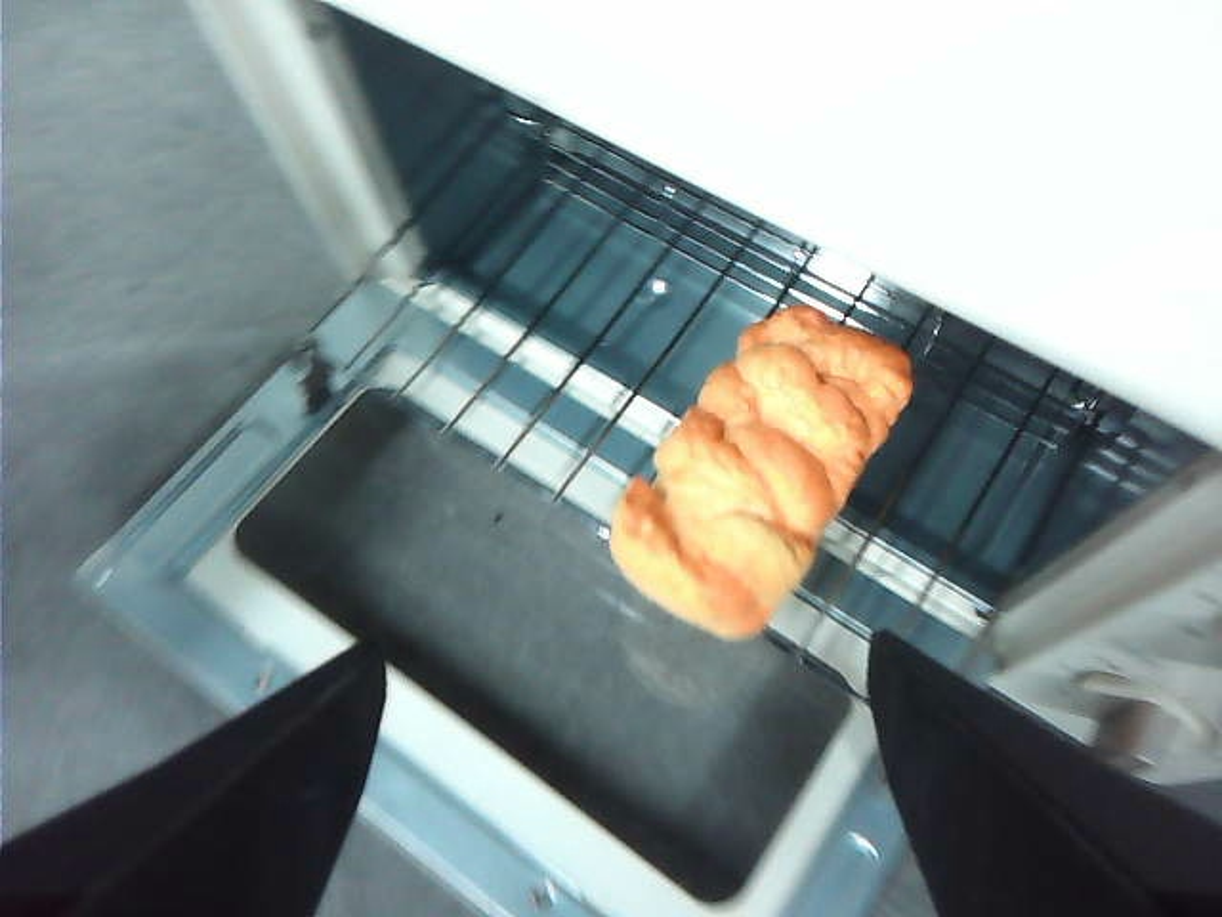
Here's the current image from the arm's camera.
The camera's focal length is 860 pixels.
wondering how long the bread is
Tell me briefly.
Estimated 9.6 cm.
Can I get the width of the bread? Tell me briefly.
Around 5.0 cm across.
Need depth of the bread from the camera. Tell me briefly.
That's 23.5 cm.
